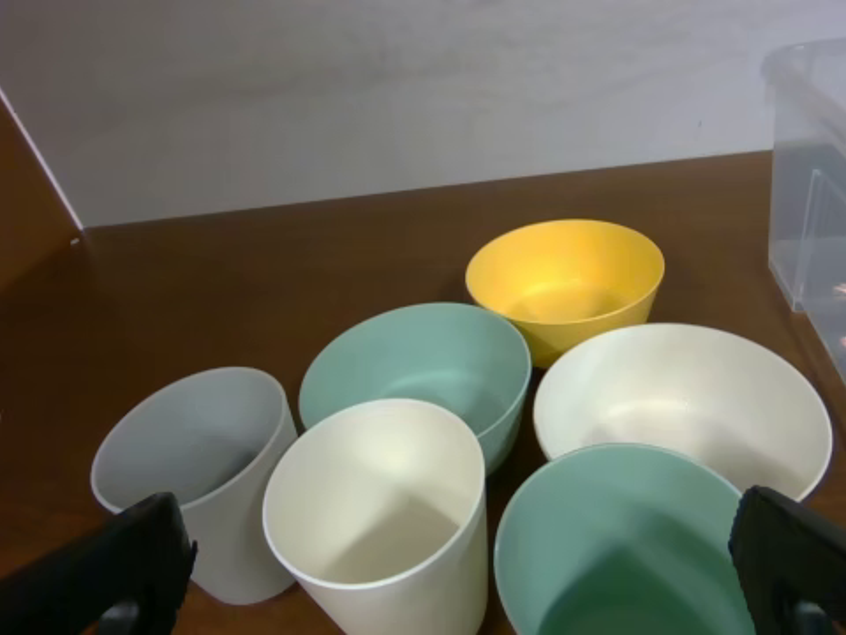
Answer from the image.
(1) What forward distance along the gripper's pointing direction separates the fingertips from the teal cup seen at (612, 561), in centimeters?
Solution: Roughly 8.1 centimeters
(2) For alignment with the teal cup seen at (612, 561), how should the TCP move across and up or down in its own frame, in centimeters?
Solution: Right: 5.5 centimeters, down: 10.2 centimeters
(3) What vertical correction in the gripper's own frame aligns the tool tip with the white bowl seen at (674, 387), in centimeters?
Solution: Down: 8.9 centimeters
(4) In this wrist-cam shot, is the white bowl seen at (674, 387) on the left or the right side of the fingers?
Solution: Right
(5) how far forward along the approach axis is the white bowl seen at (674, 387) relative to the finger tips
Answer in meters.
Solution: Roughly 0.179 meters
